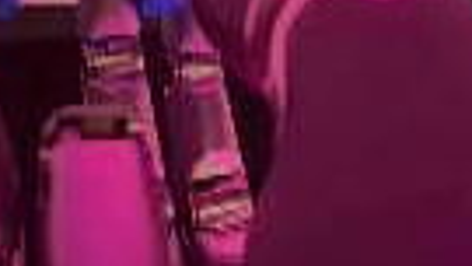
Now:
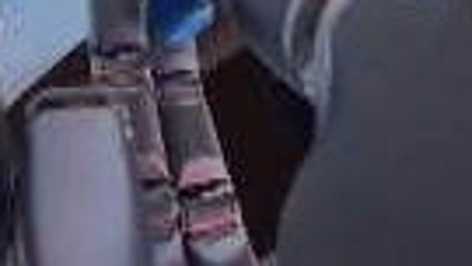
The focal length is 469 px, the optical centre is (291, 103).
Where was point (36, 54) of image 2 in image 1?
out of view
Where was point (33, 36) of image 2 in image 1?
out of view
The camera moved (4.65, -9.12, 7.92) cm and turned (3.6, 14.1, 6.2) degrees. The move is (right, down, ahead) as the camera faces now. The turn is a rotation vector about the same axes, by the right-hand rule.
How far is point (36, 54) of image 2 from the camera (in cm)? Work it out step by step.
Same point in image 1: out of view, so can't triangulate
Depth ~ 21.9 cm
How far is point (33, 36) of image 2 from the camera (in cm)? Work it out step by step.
Same point in image 1: out of view, so can't triangulate
Depth ~ 19.5 cm
